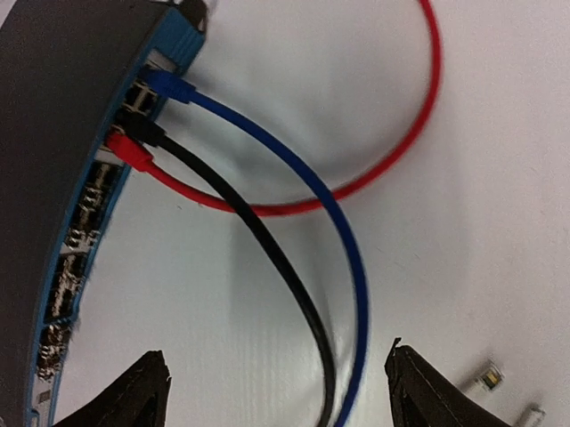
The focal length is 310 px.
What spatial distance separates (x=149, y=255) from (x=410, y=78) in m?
0.190

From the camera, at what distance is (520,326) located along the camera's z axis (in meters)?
0.128

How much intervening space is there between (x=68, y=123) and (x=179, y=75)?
78mm

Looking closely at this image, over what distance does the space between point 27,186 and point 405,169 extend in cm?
24.3

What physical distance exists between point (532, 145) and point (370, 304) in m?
0.130

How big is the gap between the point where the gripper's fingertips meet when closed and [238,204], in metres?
0.077

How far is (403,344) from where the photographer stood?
0.145 m

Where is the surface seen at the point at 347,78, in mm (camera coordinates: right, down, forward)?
(39, -76, 157)

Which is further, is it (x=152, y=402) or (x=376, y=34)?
(x=376, y=34)

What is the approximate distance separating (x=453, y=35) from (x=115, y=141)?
20.9cm

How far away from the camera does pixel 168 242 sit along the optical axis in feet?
0.592

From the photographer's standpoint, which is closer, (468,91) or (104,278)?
(468,91)

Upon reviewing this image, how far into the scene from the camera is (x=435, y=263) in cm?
14.3

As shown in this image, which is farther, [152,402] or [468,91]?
[468,91]

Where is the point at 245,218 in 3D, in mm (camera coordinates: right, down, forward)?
(-16, 2, 143)

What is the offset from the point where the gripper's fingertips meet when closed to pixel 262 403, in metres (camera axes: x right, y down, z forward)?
(-0.009, 0.064, 0.070)

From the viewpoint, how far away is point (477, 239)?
13.7 centimetres

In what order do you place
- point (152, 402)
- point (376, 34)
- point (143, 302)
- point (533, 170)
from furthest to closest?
1. point (143, 302)
2. point (376, 34)
3. point (533, 170)
4. point (152, 402)

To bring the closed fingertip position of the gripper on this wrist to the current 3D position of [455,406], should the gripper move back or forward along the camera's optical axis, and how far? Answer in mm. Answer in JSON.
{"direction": "back", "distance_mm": 37}

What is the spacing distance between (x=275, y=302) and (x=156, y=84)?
0.458 feet

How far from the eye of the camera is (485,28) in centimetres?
13.5

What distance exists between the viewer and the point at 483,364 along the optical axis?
13.2 cm

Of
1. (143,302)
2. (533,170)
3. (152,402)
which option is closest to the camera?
(152,402)

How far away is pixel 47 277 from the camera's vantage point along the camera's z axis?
156 millimetres

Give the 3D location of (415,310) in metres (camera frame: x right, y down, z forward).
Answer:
(0.072, 0.051, 0.145)

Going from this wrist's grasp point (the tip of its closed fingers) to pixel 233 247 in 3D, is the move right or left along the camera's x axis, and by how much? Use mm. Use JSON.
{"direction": "left", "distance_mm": 24}

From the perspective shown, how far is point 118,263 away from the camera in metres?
0.191
